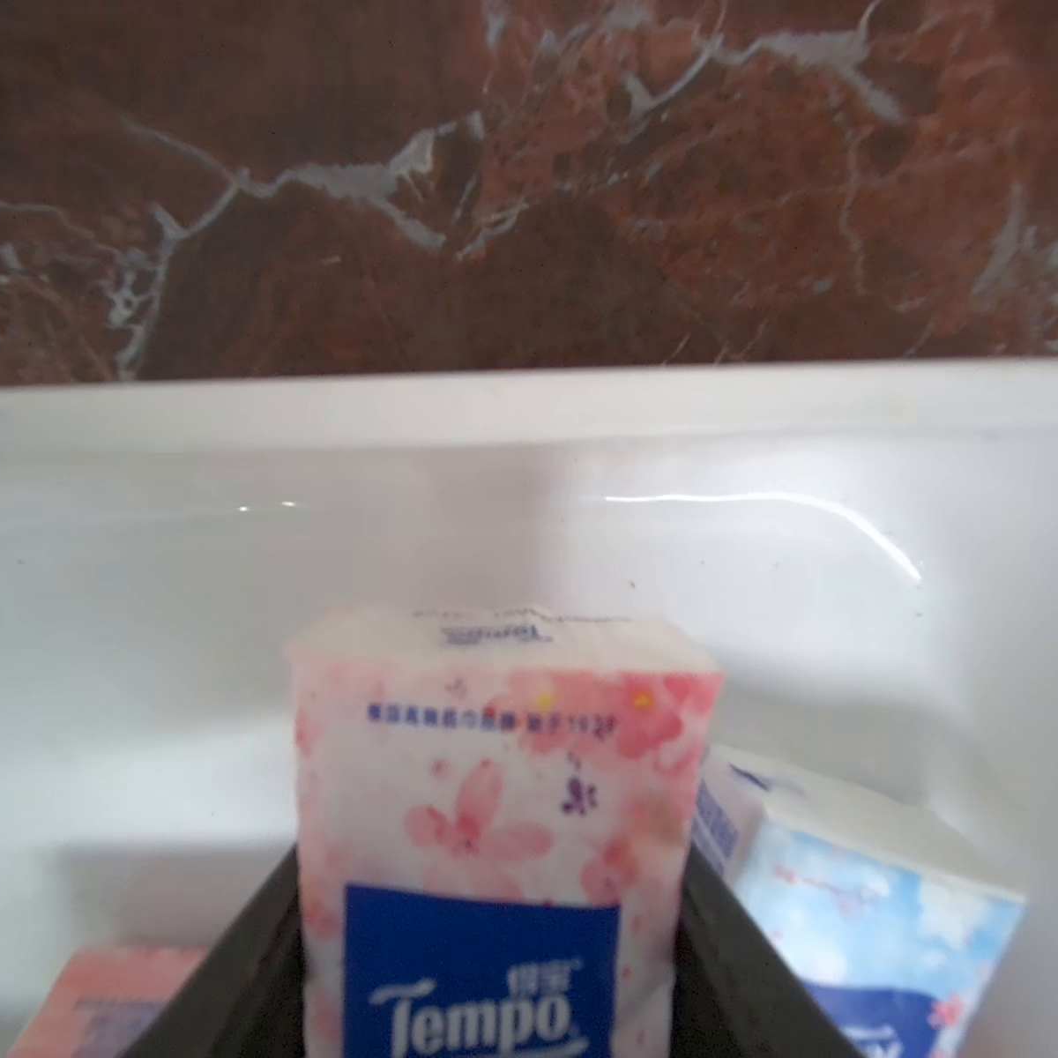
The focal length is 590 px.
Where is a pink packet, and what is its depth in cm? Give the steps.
Location: (502, 740)
Endpoints: (299, 833), (689, 833)
Size in the image = 689 - 299 = 390 px
Actual size ~ 4.5 cm
Distance = focal length * actual size / size in the image = 590 * 4.5 / 390 = 6.8 cm
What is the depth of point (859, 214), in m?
0.113
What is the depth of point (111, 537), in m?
0.113
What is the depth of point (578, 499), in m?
0.115
